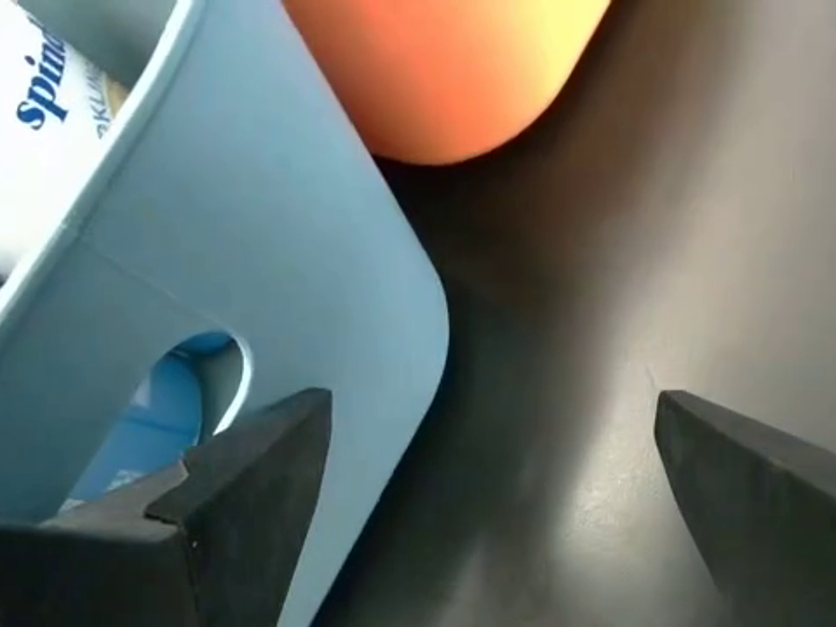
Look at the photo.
How far should the end effector advance along its axis to be level with the orange bin located at column 444, row 68, in metres? Digits only.
=> 0.063
What planar move lines the claw up with the orange bin located at column 444, row 68, no forward motion, in metres?
=> left: 0.009 and up: 0.067
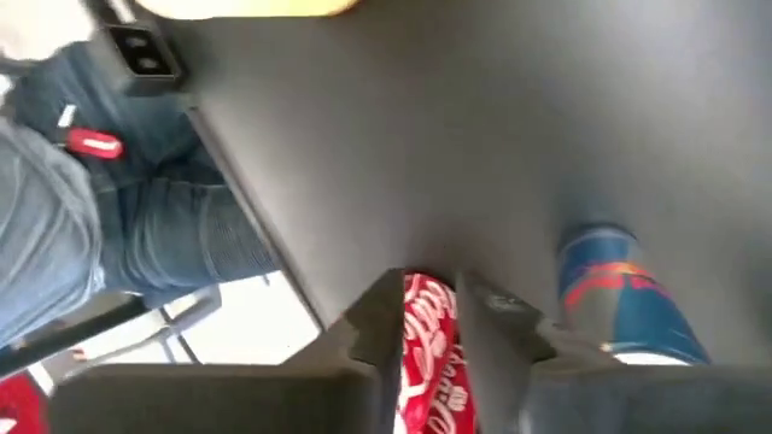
How far should the end effector advance along its axis to be level with the blue soda can located at column 620, row 308, in metres? Digits only.
=> 0.048
What planar move lines the claw up with the blue soda can located at column 620, row 308, no forward motion, in metres?
=> right: 0.087 and down: 0.039
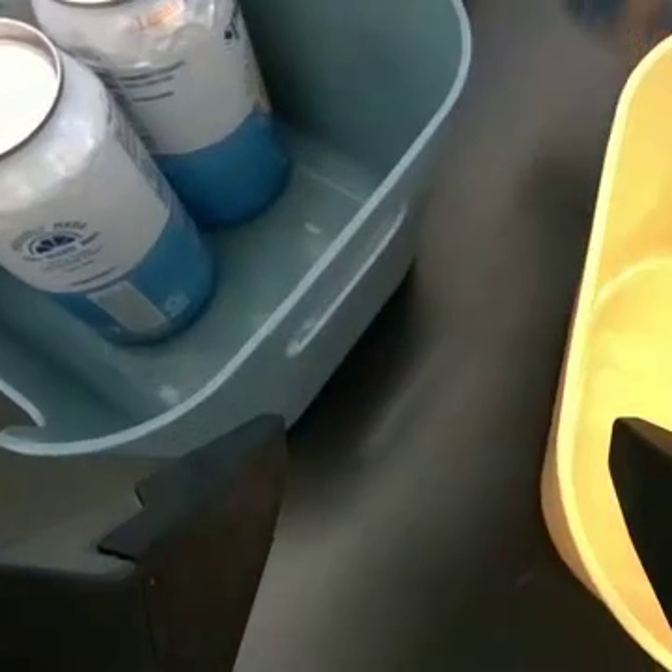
How far should the end effector advance along its axis to be level with the blue bin located at column 364, row 62, in metres? Digits only.
=> 0.159
What planar move lines the claw up with the blue bin located at column 364, row 62, no forward motion, in metres?
=> left: 0.022 and up: 0.078
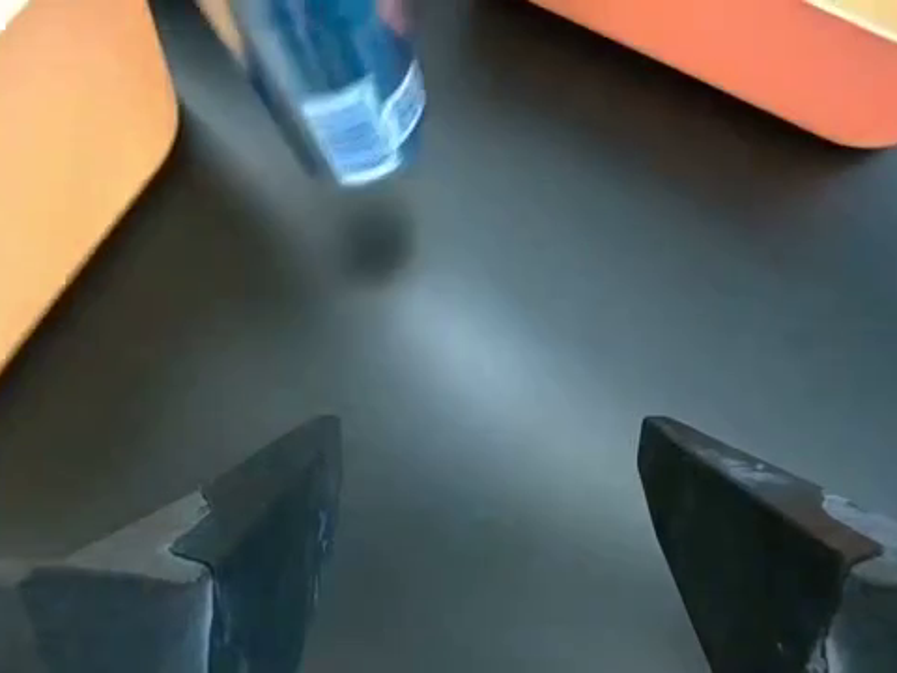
How far should the end effector advance along its axis to be level with the blue can located at column 326, row 55, in metres? Digits only.
=> 0.098
What planar move lines the claw up with the blue can located at column 326, row 55, no forward motion, in metres?
=> left: 0.042 and up: 0.071
